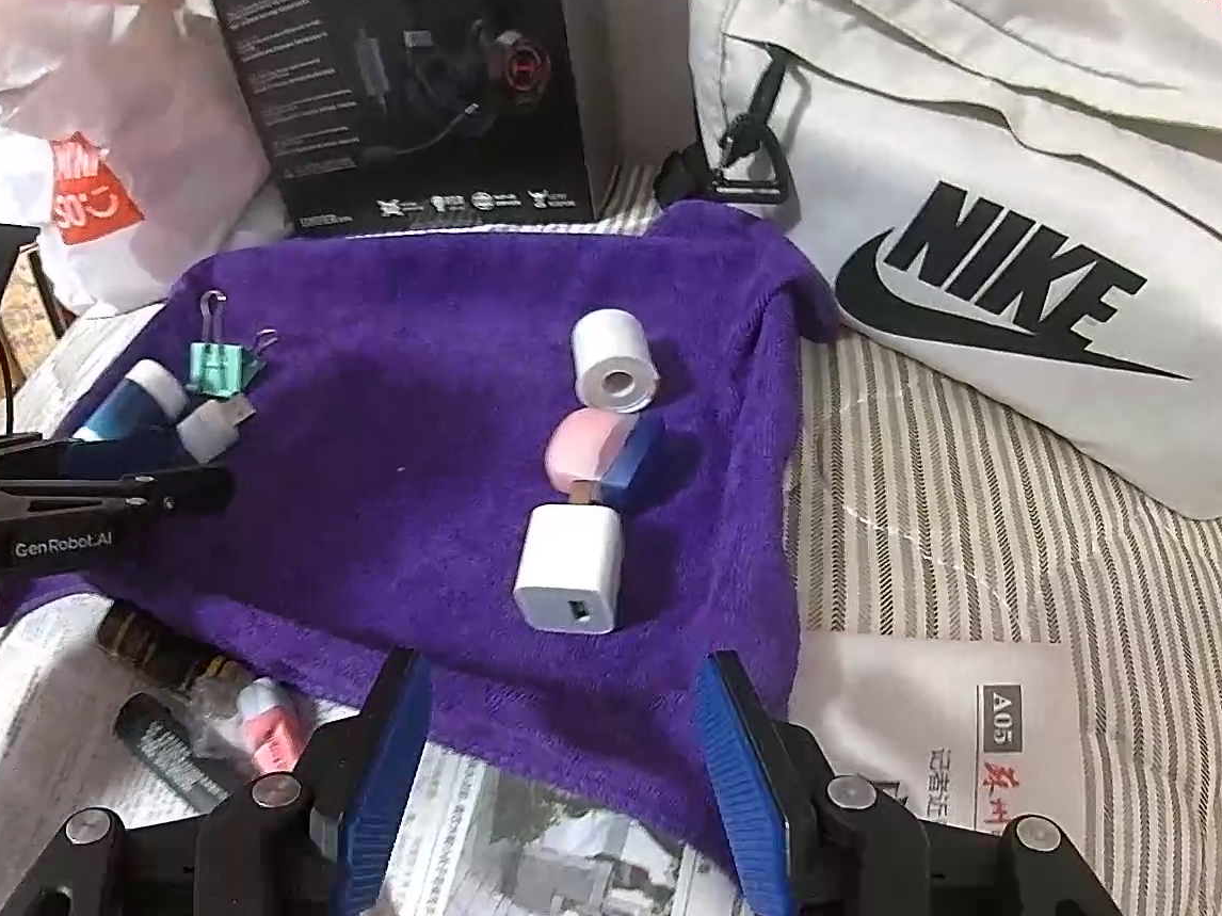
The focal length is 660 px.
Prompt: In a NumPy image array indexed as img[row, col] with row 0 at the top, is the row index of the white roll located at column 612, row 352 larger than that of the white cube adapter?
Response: no

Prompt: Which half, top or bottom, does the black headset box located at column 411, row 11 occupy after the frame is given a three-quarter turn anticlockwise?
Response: top

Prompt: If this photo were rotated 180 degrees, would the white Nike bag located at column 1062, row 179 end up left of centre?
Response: yes

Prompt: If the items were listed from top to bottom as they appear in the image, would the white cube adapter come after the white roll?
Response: yes

